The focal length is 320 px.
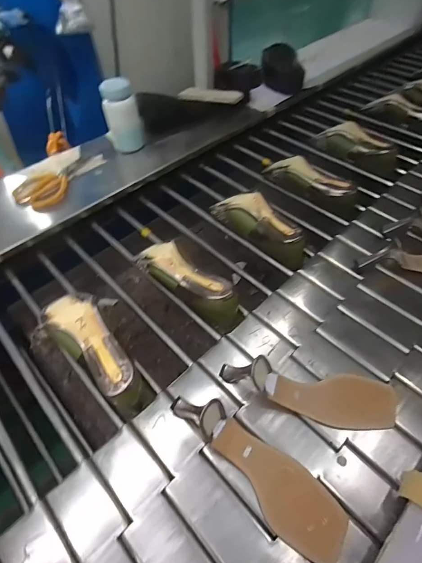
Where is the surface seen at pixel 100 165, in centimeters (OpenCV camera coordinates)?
(-26.7, -27.9, 79.0)

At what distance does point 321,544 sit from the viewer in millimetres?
353

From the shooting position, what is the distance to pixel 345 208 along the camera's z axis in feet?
2.20

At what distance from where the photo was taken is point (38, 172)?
780mm

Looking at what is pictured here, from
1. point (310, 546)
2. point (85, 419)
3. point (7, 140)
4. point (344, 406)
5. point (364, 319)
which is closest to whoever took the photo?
point (310, 546)

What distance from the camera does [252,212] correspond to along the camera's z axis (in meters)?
0.62

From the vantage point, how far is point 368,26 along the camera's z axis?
1.23 m

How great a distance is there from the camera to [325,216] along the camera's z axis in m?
0.70

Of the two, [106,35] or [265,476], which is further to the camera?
[106,35]

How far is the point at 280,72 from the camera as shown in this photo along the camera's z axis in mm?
1033

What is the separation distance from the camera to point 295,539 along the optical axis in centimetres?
35.6

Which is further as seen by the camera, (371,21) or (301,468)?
(371,21)

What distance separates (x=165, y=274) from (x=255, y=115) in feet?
2.00

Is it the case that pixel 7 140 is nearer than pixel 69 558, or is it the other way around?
pixel 69 558

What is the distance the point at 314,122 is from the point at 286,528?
908 millimetres

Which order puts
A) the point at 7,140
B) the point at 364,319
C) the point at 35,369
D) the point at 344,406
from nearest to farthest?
the point at 344,406, the point at 364,319, the point at 35,369, the point at 7,140

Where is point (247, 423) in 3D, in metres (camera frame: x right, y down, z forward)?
(0.050, 0.197, 0.443)

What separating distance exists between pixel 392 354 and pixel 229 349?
253mm

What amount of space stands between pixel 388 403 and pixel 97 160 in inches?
30.47

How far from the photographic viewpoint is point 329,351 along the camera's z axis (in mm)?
507

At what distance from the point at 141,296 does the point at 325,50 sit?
1295mm

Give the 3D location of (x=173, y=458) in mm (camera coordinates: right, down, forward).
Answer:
(-49, 231, 415)

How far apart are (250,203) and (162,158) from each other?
0.29 m
